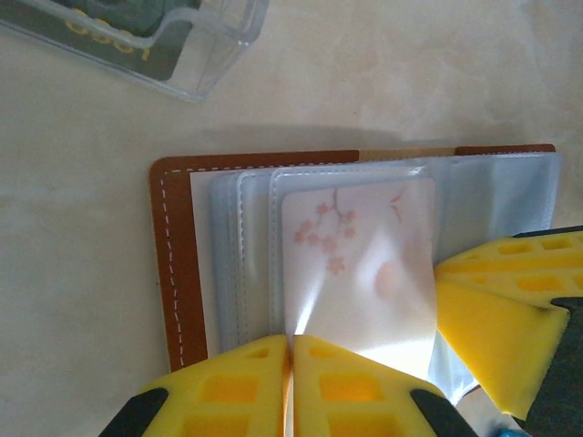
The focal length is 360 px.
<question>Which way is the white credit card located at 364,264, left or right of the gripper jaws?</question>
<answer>right</answer>
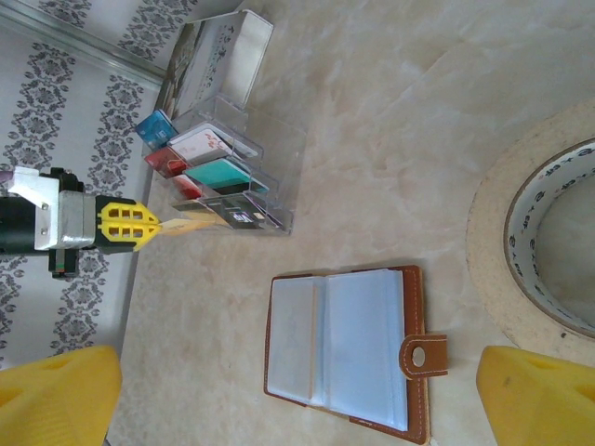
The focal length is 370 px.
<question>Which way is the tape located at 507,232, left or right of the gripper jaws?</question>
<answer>right</answer>
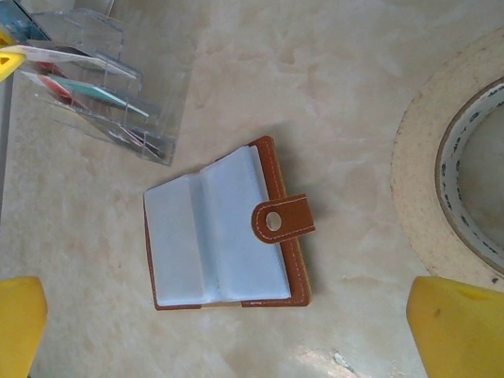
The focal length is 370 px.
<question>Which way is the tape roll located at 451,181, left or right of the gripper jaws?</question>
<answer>right</answer>
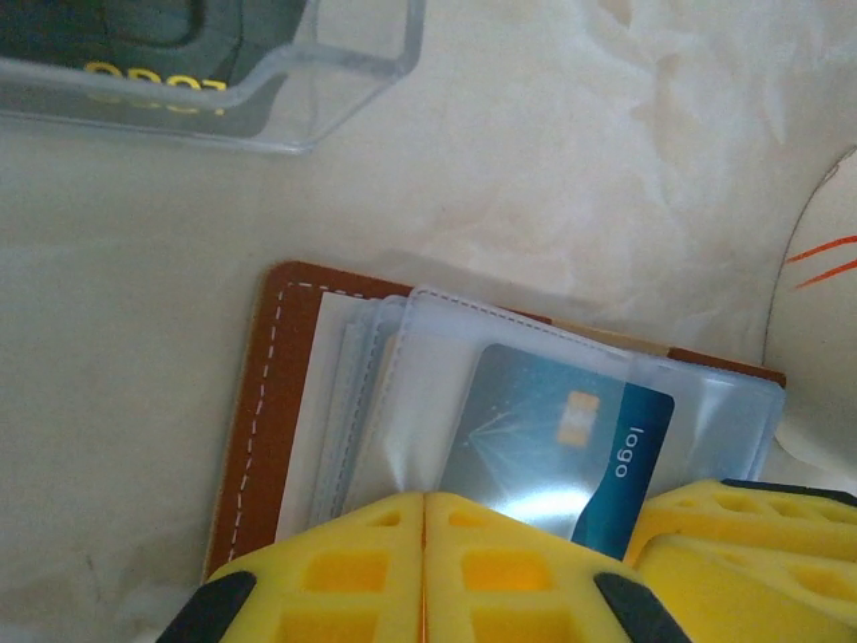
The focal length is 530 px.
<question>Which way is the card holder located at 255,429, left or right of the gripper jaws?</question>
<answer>left</answer>
